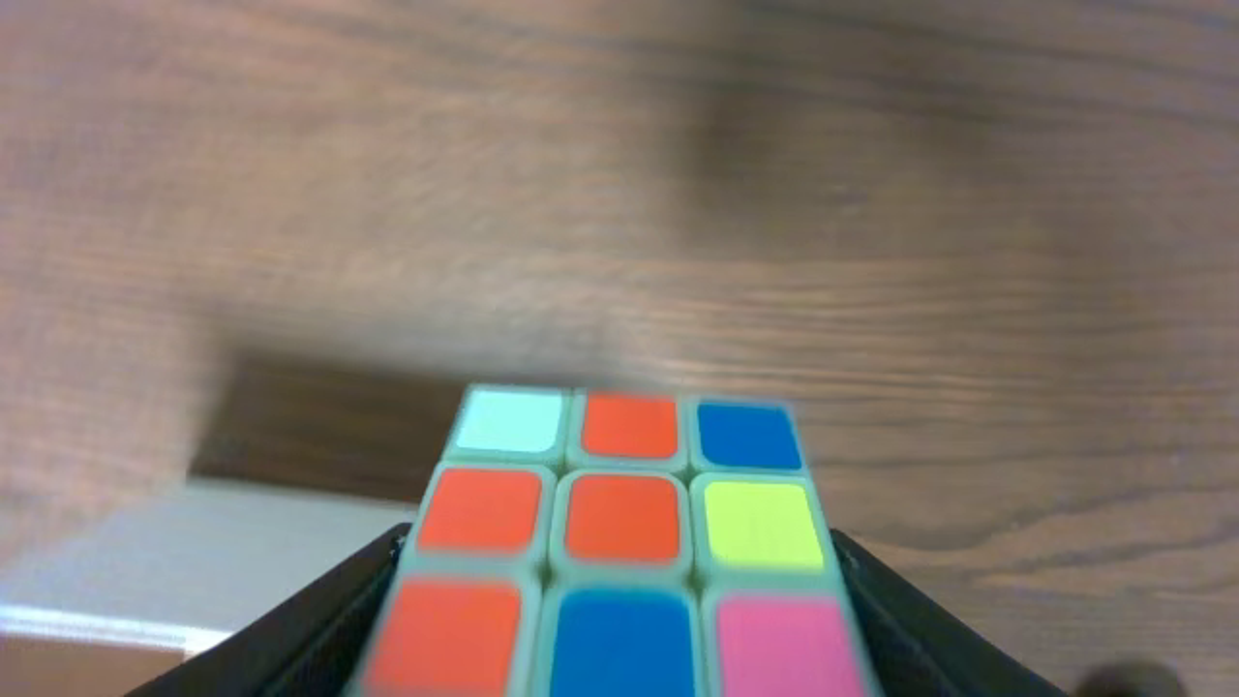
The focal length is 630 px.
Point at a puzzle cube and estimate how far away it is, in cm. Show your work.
Pixel: (622, 535)
Edge pixels: (553, 522), (688, 529)
Apparent size = √((688 - 553)² + (529 - 522)²) = 135 px
True size ≈ 1.7 cm
Distance from the camera = focal length × true size / apparent size = 630 × 1.7 / 135 = 7.9 cm
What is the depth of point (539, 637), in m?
0.067
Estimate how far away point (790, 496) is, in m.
0.086
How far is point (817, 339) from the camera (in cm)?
25.5
